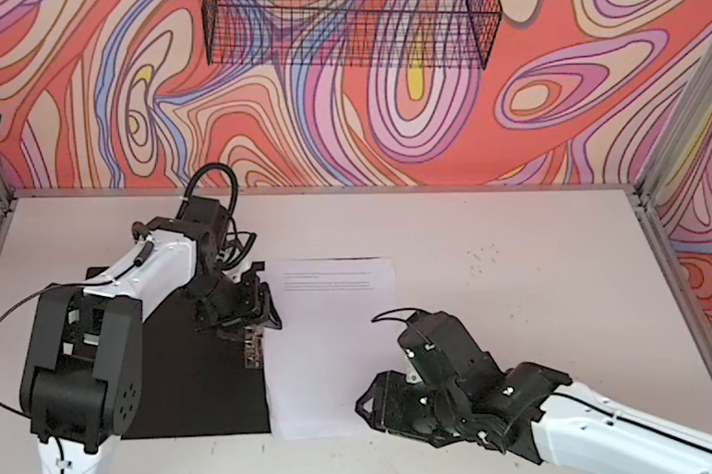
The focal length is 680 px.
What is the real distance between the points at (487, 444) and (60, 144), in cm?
90.4
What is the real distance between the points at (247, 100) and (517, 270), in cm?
53.5
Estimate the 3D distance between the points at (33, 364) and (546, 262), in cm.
84.8
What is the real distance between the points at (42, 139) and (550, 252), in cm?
90.0
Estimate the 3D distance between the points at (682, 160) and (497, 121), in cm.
33.6
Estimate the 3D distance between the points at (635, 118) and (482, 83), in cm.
29.5
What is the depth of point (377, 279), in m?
1.106
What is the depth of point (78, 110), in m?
1.145
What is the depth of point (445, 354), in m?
0.653
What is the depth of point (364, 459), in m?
0.913
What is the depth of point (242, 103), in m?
1.141
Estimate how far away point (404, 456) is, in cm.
92.1
